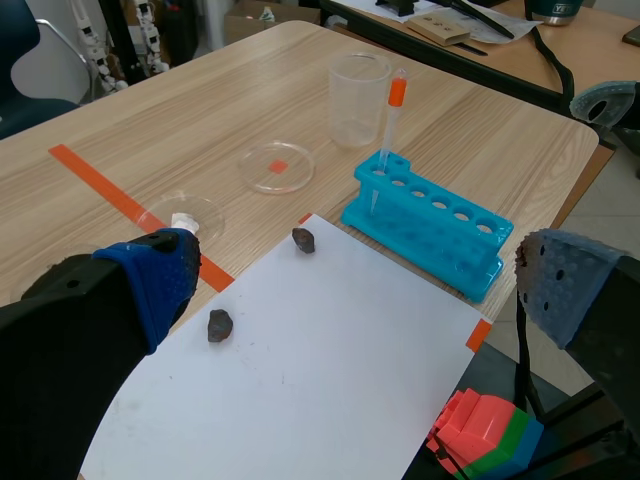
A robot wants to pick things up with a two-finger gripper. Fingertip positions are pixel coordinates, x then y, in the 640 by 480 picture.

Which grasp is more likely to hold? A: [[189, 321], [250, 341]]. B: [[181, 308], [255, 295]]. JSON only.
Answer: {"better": "A", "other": "misses"}

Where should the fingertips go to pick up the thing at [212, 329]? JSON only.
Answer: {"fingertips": [[198, 329], [246, 329]]}

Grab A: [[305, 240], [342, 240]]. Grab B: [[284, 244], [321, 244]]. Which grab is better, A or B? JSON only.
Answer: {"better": "B", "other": "finger_hits_object"}

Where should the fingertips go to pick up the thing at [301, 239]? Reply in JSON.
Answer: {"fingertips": [[281, 245], [324, 245]]}

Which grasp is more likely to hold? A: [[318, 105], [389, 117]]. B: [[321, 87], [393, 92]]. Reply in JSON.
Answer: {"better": "B", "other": "slips"}

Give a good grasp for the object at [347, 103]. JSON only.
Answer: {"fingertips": [[321, 86], [394, 94]]}

